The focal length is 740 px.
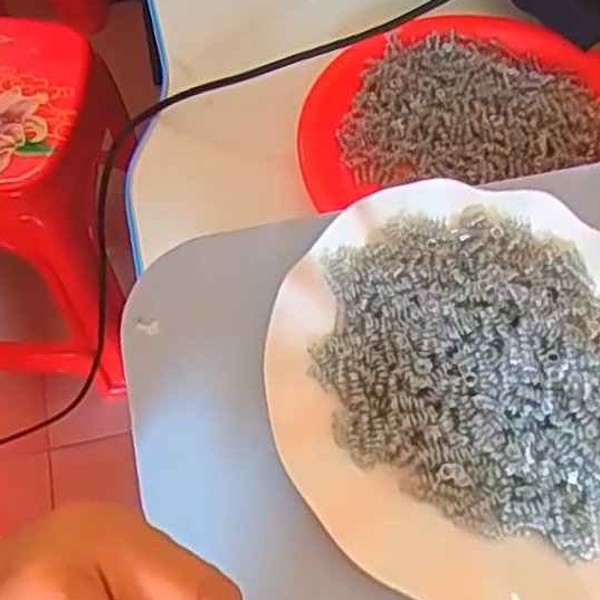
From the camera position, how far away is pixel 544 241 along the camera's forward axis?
0.351 metres

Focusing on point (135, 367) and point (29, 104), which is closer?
point (135, 367)

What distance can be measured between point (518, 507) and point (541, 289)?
0.091m

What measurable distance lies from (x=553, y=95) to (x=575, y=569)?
0.297 meters

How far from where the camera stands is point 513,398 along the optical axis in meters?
0.313

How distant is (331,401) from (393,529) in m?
0.054

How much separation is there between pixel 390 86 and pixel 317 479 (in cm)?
28.4

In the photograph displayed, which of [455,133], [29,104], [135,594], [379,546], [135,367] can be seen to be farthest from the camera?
[29,104]

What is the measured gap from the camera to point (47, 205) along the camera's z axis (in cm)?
73.9

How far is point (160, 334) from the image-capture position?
13.53 inches

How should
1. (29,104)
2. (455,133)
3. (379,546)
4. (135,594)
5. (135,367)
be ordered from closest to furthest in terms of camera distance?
(135,594)
(379,546)
(135,367)
(455,133)
(29,104)

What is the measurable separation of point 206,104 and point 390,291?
0.694 ft

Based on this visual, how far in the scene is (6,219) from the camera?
72.0 cm

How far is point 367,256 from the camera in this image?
341 millimetres

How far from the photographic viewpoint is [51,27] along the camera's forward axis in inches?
30.59

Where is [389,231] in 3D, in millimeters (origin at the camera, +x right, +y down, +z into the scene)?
(42, -32, 350)

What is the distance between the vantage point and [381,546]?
29.7cm

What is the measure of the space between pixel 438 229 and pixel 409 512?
12.6cm

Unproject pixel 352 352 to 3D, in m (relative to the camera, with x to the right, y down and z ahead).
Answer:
(0.022, 0.022, 0.323)

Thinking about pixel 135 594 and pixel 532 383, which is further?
pixel 532 383

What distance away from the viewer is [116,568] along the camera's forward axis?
209 mm

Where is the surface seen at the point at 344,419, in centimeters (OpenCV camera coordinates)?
(1.8, 4.9, 31.7)

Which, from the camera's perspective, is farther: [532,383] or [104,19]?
[104,19]
